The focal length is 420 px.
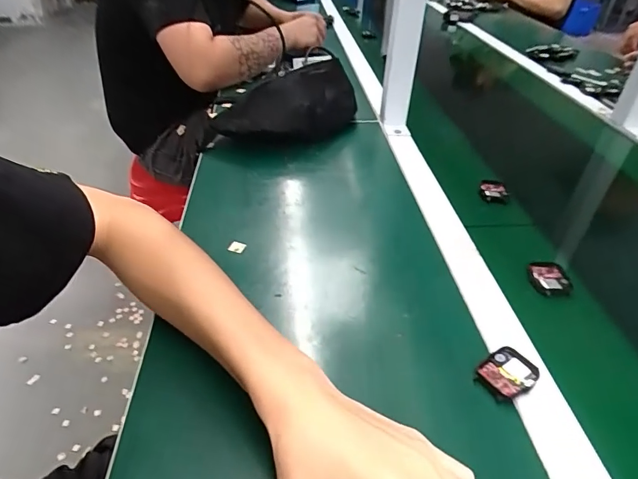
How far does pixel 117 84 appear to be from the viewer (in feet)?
3.411

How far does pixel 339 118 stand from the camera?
72.5cm

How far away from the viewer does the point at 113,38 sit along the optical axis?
0.984m

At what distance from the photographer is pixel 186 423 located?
1.002ft

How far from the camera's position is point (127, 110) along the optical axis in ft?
3.534

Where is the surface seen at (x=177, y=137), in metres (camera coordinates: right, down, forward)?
(-0.357, -0.258, 1.072)

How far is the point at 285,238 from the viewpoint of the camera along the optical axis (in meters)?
0.487

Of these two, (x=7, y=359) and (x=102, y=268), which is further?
(x=102, y=268)

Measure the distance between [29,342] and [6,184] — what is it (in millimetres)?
1186

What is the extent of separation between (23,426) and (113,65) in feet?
3.028

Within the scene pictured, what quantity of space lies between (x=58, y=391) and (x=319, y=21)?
3.940 ft

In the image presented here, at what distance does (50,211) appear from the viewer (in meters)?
0.331

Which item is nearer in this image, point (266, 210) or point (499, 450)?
point (499, 450)

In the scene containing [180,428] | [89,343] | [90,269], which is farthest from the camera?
[90,269]

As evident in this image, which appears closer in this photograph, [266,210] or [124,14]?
[266,210]

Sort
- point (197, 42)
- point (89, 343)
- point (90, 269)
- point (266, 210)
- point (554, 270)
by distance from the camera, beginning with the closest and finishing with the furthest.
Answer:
point (554, 270) < point (266, 210) < point (197, 42) < point (89, 343) < point (90, 269)

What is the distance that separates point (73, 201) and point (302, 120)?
390 mm

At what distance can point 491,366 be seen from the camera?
34.9 centimetres

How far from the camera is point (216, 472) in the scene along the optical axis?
0.282 m

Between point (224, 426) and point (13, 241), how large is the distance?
0.677 ft

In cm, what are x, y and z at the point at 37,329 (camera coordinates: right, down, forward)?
(-85.3, 27.2, 128.6)

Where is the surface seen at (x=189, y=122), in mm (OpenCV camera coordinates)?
(-317, -285, 1037)

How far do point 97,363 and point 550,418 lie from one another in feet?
4.000
